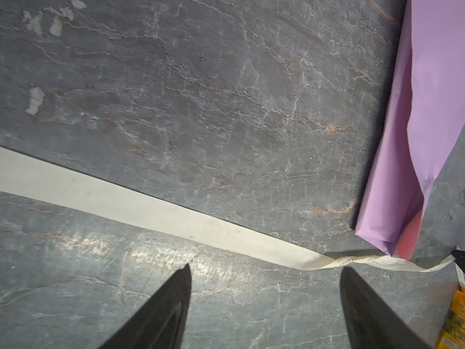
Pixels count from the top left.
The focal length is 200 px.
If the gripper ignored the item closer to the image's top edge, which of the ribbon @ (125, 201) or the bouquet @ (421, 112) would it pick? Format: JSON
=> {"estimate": "the ribbon"}
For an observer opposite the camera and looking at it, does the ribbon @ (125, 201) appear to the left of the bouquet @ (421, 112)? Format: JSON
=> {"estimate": "no"}
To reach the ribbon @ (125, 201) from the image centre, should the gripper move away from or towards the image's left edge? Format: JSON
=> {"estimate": "towards"}
